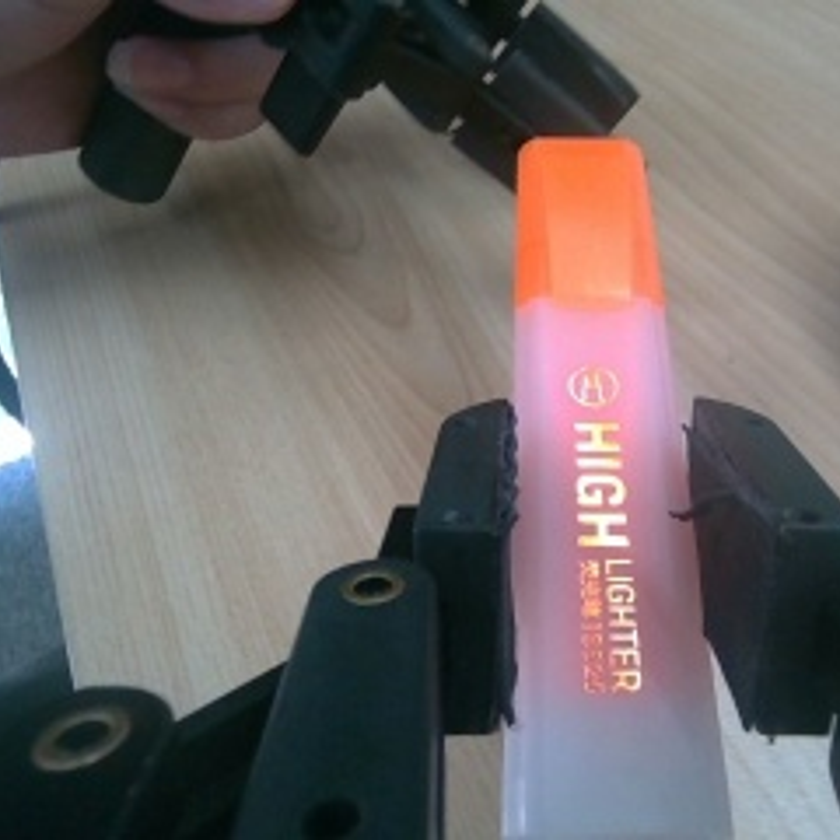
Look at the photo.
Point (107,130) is 4.4 centimetres above the work surface.
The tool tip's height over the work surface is 5.7 centimetres.
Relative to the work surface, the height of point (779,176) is 0.0 centimetres.
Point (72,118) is 4.7 centimetres above the work surface.
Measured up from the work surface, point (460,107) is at 6.2 centimetres.
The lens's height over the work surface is 15.1 centimetres.
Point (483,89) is 6.5 centimetres above the work surface.
